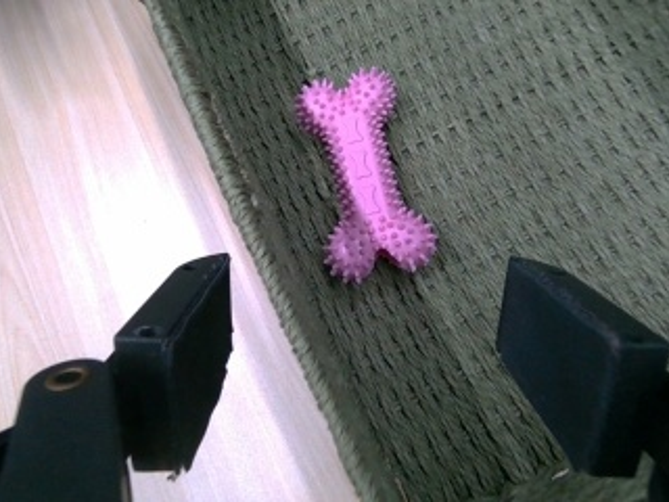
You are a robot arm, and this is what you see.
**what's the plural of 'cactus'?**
cacti or cactuses

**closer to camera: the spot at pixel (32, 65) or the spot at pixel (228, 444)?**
The spot at pixel (228, 444).

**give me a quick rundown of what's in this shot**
A pink bone-shaped toy with spikes lies on a green woven mat beside a pale wood-look surface, with two black gripper fingers in the foreground.

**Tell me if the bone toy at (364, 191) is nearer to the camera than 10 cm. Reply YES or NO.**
NO.

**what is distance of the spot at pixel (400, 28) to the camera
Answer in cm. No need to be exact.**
29 cm.

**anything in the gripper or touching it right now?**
no object held

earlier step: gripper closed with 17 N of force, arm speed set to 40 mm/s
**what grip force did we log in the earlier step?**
The logged grip force was 17 N.

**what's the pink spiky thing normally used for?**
It's normally used as a chew toy for a dog.

